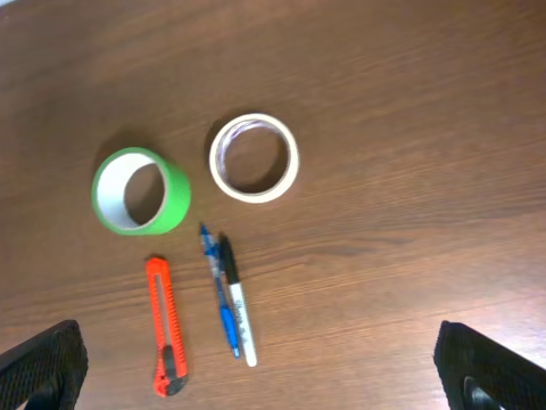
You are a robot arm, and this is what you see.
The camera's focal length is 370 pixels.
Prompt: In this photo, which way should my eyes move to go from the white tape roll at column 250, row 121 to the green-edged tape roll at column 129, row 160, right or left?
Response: Left

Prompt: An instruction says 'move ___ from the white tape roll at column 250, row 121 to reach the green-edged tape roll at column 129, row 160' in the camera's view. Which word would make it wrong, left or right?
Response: Right

